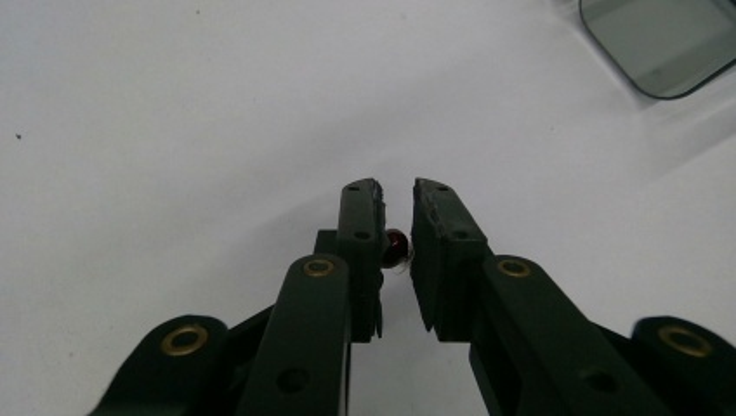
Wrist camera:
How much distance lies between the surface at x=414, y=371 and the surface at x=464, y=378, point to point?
0.7 inches
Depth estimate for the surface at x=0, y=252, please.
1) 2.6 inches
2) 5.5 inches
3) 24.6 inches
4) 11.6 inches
2
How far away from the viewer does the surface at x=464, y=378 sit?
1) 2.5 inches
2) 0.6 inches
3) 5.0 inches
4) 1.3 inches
3
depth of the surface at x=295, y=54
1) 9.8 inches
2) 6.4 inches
2
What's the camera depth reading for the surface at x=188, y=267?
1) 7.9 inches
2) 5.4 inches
2
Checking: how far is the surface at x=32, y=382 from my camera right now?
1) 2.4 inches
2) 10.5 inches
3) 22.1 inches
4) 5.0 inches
4
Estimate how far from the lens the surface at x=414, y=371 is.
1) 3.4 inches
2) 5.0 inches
2
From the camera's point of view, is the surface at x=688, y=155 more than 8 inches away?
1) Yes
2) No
2
